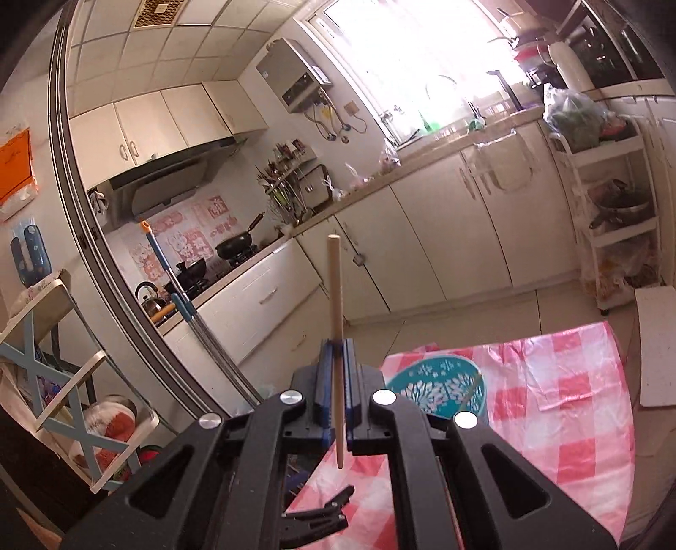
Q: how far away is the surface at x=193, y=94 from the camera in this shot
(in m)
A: 1.341
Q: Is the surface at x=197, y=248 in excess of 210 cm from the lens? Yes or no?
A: no
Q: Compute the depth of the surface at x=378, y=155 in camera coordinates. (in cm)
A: 153.1
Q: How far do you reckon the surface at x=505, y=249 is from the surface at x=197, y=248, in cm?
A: 190.1
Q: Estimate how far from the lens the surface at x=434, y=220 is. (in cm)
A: 108.9
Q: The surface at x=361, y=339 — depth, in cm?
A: 159.4
